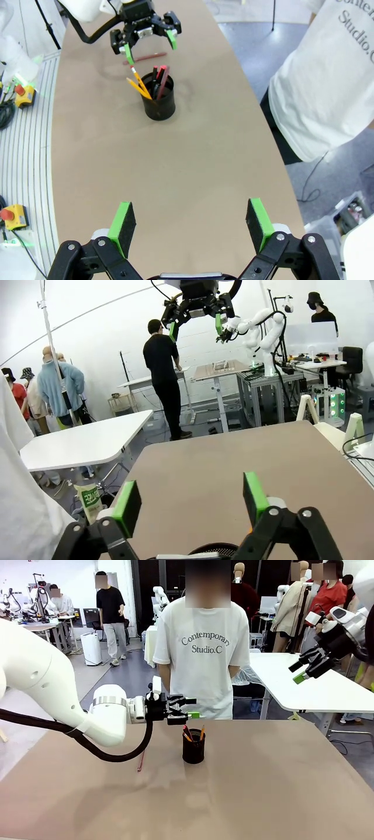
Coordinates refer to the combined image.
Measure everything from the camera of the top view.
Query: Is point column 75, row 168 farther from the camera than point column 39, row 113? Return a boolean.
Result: False
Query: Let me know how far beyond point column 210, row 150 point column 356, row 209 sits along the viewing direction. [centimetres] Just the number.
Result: 59.2
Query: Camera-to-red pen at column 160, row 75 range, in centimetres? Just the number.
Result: 47.4
